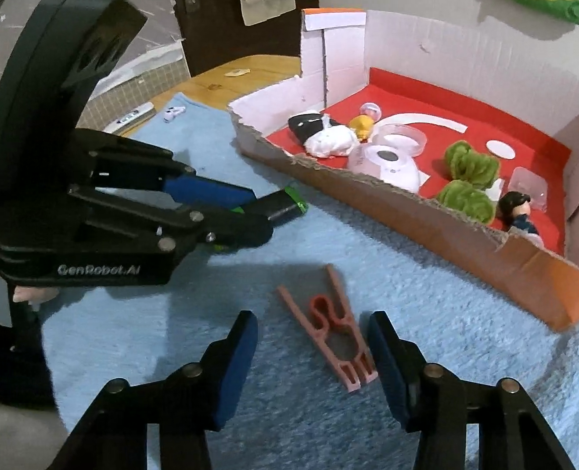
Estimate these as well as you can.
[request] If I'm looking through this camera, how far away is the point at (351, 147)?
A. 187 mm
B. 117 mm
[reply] A
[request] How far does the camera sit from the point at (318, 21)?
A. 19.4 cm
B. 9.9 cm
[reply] A
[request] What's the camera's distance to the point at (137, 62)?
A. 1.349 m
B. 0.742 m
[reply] B
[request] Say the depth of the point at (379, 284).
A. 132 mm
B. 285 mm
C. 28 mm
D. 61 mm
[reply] A
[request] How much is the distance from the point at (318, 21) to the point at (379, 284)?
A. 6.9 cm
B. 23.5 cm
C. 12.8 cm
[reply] B
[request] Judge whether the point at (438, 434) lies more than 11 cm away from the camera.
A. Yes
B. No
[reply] B
